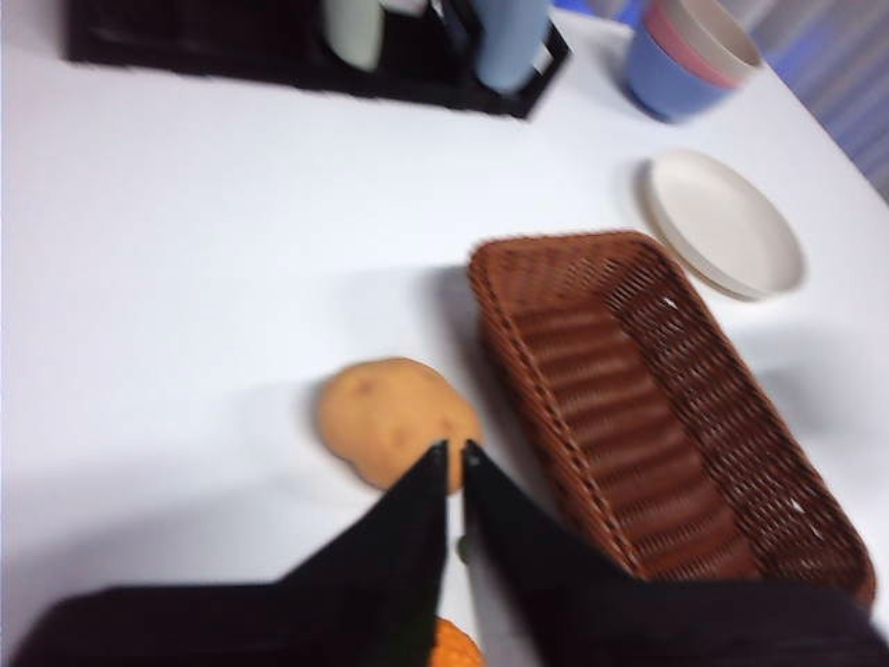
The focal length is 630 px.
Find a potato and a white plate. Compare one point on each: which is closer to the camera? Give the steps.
Potato: pixel (396, 423), depth ≈ 31.7 cm
White plate: pixel (724, 224), depth ≈ 69.3 cm
Compare the depths: 31.7 < 69.3
Answer: potato
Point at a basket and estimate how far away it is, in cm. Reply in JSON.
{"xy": [653, 417], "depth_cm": 45.8}
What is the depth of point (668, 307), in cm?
47.2
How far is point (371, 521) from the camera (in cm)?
9.4
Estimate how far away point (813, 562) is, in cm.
40.8
